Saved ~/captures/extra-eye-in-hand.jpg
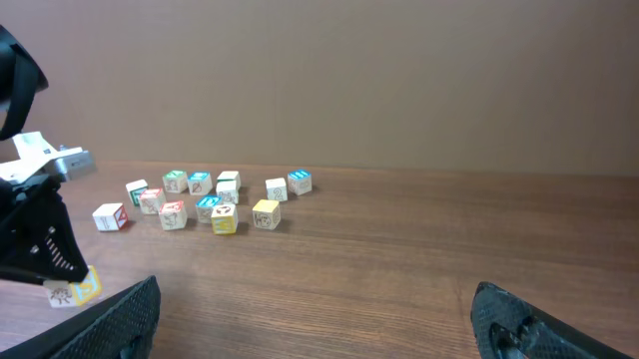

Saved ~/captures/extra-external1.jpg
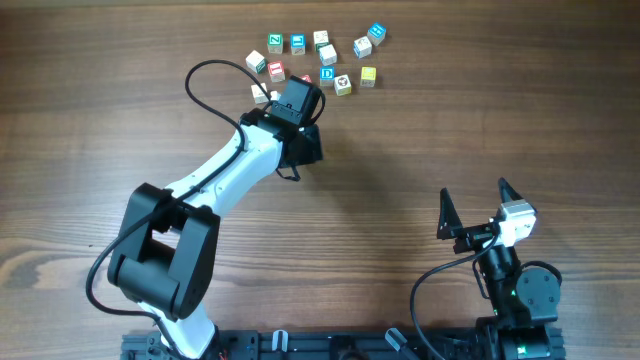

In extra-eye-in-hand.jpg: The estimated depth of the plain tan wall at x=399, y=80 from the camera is 55.2 cm.
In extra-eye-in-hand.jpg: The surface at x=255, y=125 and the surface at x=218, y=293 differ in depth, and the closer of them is the surface at x=218, y=293.
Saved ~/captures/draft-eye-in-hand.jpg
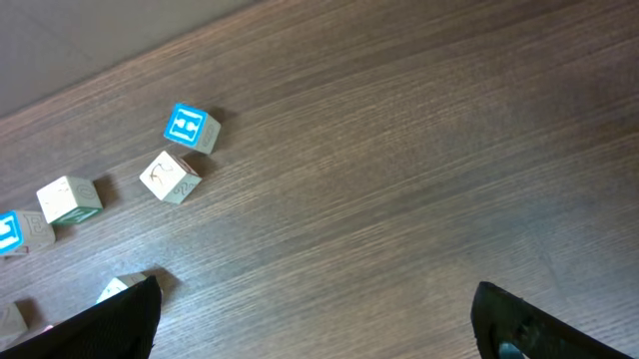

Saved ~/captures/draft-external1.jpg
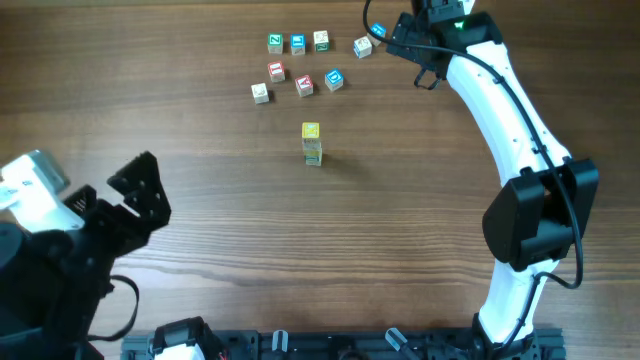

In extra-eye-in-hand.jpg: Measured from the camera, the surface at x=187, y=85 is 63.1 cm away.
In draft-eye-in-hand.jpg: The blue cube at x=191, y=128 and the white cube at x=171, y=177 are 4.3 cm apart.
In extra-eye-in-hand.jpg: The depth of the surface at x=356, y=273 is 36.6 cm.
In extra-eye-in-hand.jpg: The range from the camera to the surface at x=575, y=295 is 32.1 cm.
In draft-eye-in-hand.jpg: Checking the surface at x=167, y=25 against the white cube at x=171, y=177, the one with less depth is the white cube at x=171, y=177.
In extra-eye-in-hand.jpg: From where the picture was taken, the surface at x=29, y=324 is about 32.2 cm away.
